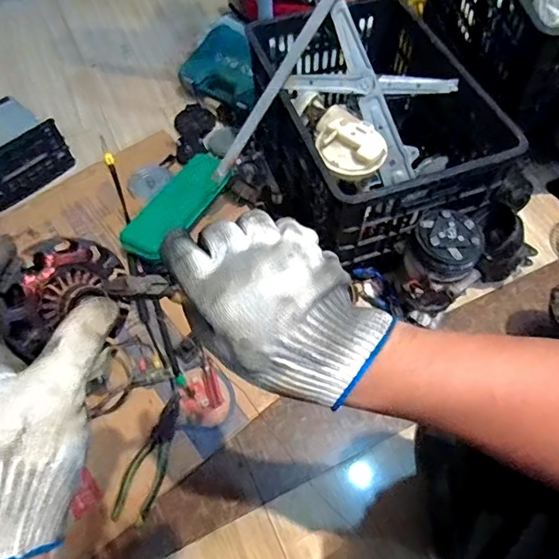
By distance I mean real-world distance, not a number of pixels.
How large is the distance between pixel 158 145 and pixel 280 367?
101.1cm

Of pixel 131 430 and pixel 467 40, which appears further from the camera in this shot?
pixel 467 40

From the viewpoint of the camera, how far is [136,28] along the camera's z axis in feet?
4.682

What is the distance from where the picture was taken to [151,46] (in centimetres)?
140.1

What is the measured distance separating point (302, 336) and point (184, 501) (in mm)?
608

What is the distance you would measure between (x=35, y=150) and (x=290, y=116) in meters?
0.611

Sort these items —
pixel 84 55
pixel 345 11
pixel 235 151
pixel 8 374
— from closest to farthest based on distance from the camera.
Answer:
1. pixel 8 374
2. pixel 345 11
3. pixel 235 151
4. pixel 84 55

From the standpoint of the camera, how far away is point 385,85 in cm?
84.9

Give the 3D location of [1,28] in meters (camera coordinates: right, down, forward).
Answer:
(-0.855, -0.775, 1.476)

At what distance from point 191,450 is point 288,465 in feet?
0.528

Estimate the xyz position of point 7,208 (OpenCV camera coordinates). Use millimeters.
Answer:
(-604, -158, 1079)

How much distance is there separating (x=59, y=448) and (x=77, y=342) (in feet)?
0.175

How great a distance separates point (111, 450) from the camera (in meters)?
0.805

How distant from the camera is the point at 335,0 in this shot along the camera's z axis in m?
0.778

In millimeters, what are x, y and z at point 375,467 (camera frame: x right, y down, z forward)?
(157, 306, 794)

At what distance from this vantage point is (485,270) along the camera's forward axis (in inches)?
35.70

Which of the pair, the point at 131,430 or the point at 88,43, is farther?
the point at 88,43

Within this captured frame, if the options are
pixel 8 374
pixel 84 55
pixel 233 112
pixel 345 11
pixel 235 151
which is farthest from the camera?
pixel 84 55

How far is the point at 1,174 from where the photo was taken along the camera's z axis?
1032 mm

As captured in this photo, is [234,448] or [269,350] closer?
[269,350]

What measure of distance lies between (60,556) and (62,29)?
1378 millimetres

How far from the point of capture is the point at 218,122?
1.198 meters

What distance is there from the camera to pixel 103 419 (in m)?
0.825
